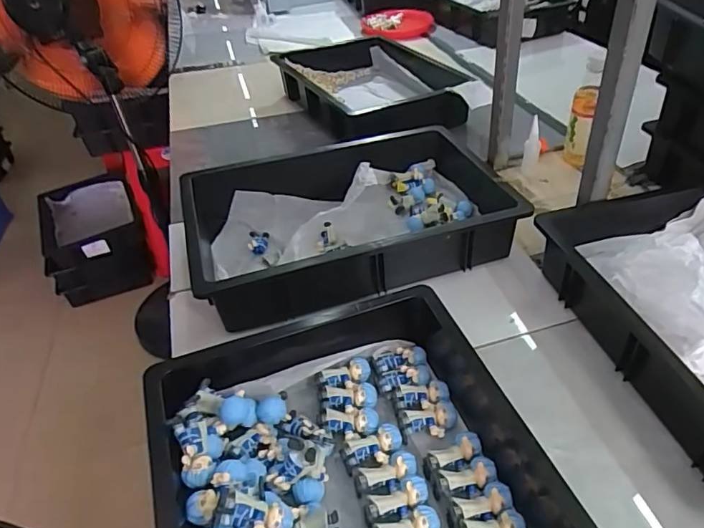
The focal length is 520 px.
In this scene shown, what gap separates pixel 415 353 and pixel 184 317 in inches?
13.21

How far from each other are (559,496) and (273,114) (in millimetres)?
1086

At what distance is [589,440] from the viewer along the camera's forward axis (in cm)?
51.9

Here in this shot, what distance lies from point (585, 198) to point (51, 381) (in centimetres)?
192.1

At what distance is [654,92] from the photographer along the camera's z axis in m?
0.824

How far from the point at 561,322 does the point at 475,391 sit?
0.623ft

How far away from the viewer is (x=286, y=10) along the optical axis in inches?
78.24

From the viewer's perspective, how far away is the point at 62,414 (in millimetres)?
1916

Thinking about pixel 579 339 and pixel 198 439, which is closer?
pixel 198 439

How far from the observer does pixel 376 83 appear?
133.3cm

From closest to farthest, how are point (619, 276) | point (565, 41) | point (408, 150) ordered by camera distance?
1. point (619, 276)
2. point (408, 150)
3. point (565, 41)

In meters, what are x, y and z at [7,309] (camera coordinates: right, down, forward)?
(-1.215, 0.165, 1.960)

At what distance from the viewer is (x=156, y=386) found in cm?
49.8

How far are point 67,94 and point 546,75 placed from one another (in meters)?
1.336

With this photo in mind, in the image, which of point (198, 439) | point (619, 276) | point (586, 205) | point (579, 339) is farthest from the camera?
point (586, 205)

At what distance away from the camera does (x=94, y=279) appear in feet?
6.214

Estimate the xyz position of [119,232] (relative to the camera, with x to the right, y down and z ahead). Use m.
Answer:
(-0.785, -0.104, 1.858)

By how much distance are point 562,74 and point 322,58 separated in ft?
2.499

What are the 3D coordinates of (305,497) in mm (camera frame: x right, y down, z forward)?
(-42, 217, 476)

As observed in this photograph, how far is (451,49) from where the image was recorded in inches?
59.86

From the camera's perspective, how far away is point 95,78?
1.349m

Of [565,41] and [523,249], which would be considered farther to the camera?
[565,41]
